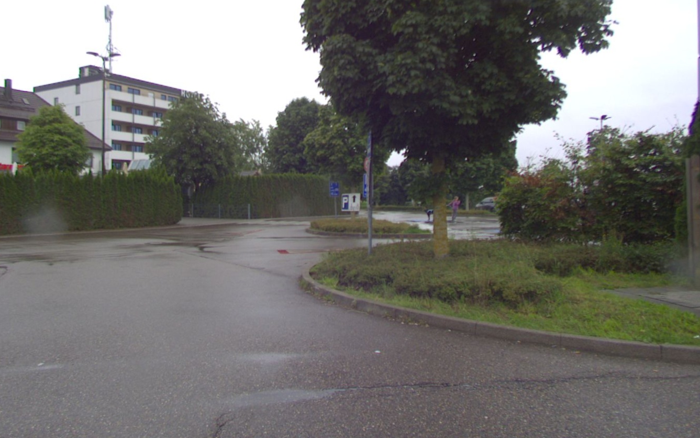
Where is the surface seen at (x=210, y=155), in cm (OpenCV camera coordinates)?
(-931, -409, 3381)

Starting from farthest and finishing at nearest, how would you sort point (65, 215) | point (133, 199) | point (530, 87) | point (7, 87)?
1. point (7, 87)
2. point (133, 199)
3. point (65, 215)
4. point (530, 87)

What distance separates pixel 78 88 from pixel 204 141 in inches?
2095

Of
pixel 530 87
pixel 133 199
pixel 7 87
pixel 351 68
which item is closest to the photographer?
pixel 351 68

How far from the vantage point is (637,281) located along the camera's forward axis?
836 centimetres

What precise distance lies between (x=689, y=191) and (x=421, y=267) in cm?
563

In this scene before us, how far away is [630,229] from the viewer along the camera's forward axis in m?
11.4

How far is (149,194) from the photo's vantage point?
2779 centimetres

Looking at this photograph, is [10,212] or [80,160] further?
[80,160]

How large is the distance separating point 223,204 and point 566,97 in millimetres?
29886

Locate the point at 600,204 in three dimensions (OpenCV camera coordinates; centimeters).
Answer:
(488, -30, 1098)

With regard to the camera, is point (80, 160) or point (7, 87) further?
point (7, 87)

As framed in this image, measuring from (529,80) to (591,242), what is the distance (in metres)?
5.13

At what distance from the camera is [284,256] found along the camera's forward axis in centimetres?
1284

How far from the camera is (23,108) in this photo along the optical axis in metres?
48.5

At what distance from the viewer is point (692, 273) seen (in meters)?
8.54

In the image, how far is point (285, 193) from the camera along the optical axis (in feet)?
123

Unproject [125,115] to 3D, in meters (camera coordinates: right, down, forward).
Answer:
(-33.99, -15.24, 74.89)

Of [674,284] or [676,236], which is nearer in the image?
[674,284]

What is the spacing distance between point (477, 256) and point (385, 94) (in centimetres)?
279

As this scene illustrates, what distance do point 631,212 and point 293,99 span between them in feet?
138

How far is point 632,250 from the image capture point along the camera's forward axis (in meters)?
9.43

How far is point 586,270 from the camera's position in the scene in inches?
333
